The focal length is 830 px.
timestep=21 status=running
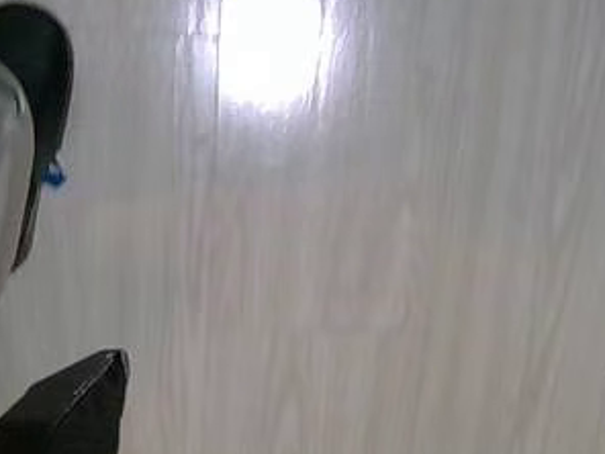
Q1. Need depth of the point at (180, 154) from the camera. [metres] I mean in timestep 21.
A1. approximately 0.593 meters

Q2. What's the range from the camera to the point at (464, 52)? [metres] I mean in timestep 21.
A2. approximately 0.604 meters

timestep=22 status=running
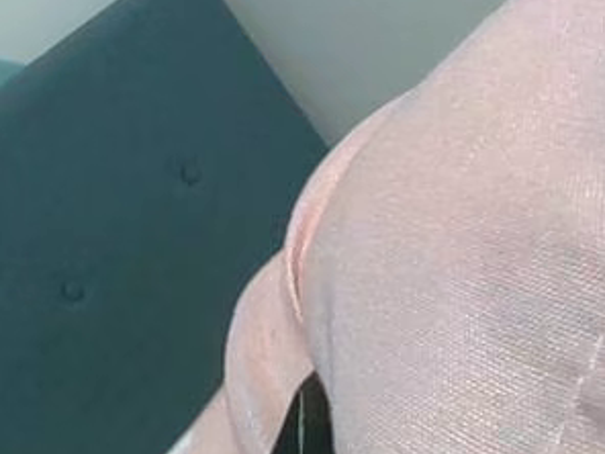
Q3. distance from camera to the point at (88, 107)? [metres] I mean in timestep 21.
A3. approximately 0.574 meters

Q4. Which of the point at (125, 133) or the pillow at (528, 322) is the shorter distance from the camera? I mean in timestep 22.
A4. the pillow at (528, 322)

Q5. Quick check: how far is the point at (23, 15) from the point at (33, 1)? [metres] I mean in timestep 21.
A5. approximately 0.019 meters

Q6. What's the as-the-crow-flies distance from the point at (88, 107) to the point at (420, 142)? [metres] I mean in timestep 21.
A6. approximately 0.239 meters

